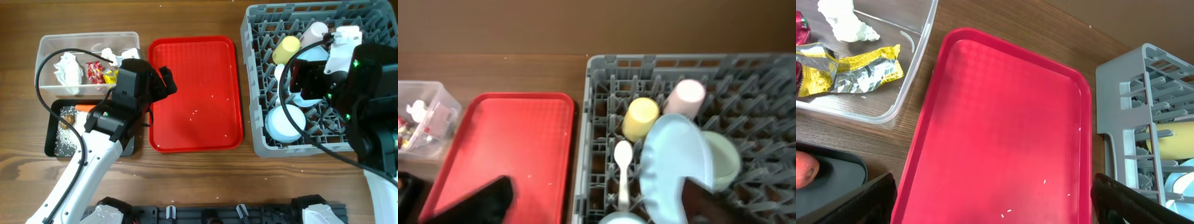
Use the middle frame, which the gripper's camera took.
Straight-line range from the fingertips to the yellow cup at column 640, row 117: 30 cm.
